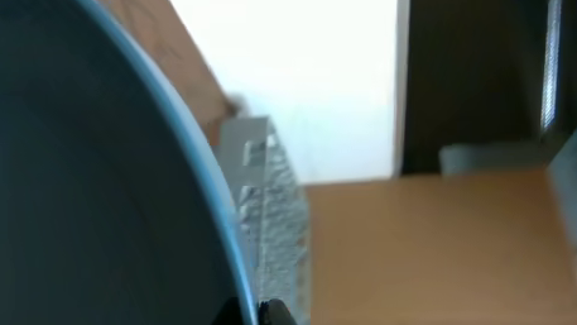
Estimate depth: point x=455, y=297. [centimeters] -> Its depth is about 109.6 cm.
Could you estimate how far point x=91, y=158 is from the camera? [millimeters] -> Approximately 110 mm.
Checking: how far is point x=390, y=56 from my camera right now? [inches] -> 32.0 in or so.
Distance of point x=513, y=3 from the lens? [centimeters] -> Estimated at 213.8 cm.
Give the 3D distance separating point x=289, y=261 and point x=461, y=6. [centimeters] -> Approximately 171.9 cm.
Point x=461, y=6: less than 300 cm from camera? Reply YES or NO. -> YES
